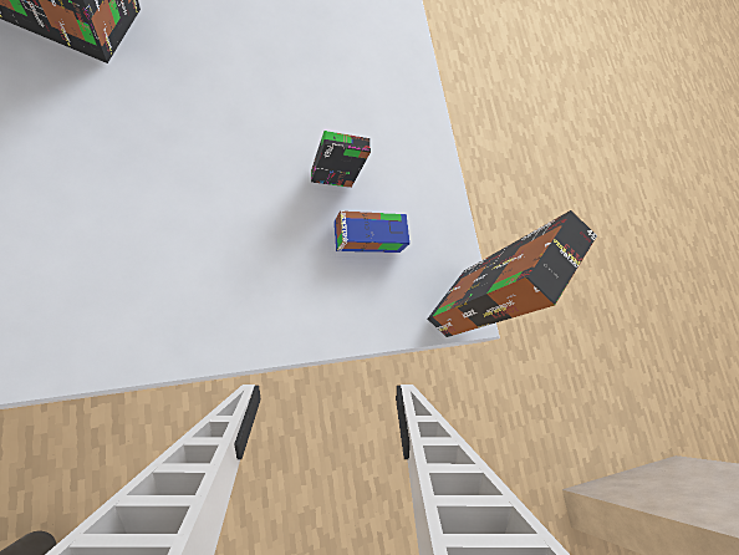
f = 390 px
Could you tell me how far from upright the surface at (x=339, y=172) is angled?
0 deg
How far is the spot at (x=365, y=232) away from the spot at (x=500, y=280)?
12.8 centimetres
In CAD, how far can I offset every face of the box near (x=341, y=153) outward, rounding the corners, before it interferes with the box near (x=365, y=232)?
3.8 centimetres
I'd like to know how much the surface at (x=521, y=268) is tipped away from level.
90 deg
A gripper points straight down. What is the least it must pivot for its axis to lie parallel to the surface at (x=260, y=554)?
90 deg
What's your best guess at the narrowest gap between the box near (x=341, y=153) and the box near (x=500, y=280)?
14.1 centimetres
